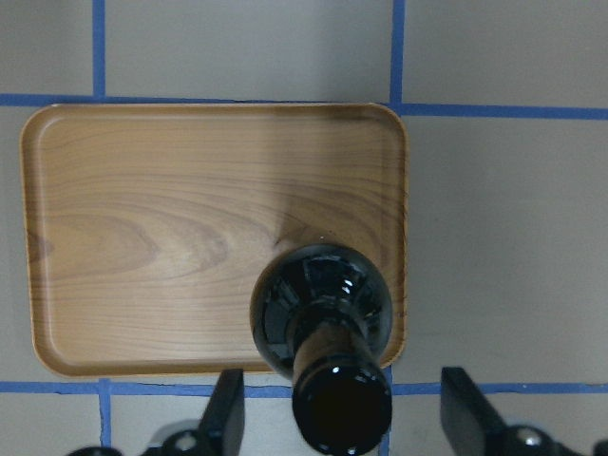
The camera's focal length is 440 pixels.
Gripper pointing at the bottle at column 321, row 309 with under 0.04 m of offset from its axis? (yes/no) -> yes
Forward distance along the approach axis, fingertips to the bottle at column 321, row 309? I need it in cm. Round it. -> 4 cm
